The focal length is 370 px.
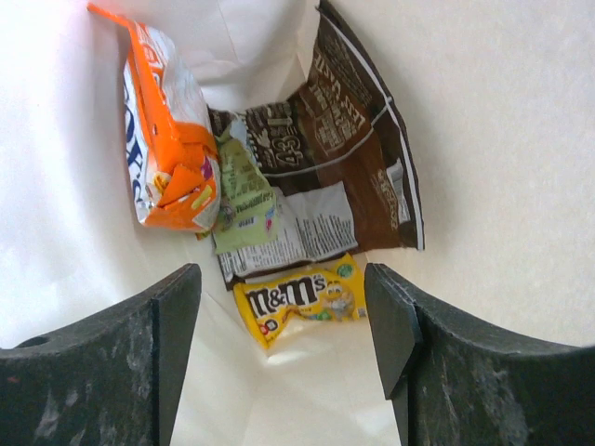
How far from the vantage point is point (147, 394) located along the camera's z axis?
0.305ft

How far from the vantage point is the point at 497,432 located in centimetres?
5.9

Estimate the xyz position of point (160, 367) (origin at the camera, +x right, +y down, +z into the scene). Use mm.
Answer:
(-39, 40, 101)

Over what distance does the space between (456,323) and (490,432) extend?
25 mm

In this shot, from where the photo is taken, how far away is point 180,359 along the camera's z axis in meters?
0.120

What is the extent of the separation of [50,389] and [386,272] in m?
0.099

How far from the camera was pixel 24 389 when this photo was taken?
0.169 ft

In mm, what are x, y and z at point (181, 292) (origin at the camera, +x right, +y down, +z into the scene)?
(-39, 23, 122)

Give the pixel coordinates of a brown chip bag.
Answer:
(349, 158)

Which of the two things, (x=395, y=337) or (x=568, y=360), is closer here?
(x=568, y=360)

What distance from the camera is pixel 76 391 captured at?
0.063 meters

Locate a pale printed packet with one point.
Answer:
[252,209]

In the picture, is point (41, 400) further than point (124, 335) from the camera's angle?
No

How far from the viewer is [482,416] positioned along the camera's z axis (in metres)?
0.061

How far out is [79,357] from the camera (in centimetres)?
6.4

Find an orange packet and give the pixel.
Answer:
[168,150]

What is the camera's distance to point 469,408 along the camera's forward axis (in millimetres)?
64

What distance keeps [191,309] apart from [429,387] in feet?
0.289

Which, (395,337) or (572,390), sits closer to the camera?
(572,390)

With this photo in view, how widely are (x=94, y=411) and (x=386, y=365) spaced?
8.2 cm

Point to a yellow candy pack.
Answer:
[302, 301]
